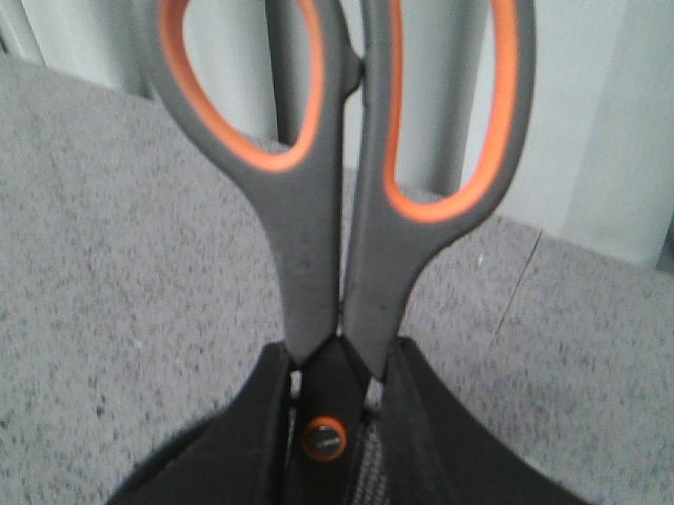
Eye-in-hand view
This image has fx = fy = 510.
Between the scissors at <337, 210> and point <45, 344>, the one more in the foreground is the scissors at <337, 210>.
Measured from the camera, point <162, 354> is 25.4 centimeters away.
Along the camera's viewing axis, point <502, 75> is 10.8 centimeters out.
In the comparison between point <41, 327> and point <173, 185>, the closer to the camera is point <41, 327>.
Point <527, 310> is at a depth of 28.2 centimeters.
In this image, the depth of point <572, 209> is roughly 31.8 centimeters.
